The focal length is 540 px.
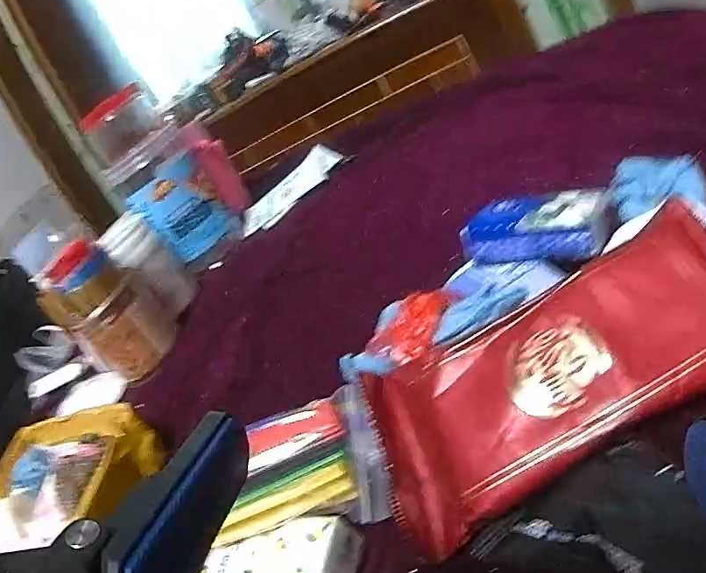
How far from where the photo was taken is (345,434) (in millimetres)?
229

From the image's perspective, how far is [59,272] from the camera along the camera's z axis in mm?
441

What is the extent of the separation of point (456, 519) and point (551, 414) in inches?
2.12

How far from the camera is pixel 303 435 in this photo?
0.24 m

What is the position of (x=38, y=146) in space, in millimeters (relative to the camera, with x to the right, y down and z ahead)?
(-1085, -437, 1545)

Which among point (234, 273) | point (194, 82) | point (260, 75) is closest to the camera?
point (234, 273)

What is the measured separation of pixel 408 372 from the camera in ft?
0.73

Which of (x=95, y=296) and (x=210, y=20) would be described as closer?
(x=95, y=296)

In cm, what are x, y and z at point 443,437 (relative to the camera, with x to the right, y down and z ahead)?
(3.4, 5.9, 20.2)

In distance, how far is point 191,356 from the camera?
0.46m

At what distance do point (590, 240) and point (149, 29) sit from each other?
1.58 meters

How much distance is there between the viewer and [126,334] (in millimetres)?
460

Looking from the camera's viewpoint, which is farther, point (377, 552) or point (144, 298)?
point (144, 298)

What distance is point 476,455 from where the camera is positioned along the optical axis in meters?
0.19

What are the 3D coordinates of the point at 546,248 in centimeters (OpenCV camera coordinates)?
(9.8, -1.9, 26.3)

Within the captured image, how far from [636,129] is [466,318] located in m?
0.24

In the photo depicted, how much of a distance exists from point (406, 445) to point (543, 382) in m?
0.06

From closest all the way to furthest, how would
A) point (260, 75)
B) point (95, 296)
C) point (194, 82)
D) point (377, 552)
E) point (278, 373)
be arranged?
point (377, 552), point (278, 373), point (95, 296), point (260, 75), point (194, 82)

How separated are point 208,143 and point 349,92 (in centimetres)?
63.6

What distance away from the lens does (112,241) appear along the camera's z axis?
1.765 ft

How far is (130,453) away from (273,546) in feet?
0.56

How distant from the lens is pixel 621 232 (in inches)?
8.40
